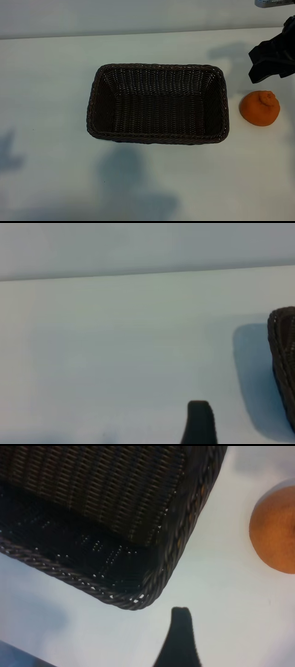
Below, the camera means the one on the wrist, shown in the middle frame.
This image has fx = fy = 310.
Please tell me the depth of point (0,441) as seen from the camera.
Roughly 37.7 cm from the viewpoint.
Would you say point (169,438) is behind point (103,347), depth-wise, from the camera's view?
no
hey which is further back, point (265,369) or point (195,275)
Point (195,275) is further away.
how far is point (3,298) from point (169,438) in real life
Estimated: 33.3 cm.
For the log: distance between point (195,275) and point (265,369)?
Roughly 19.5 cm in a straight line.
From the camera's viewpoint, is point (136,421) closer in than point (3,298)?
yes
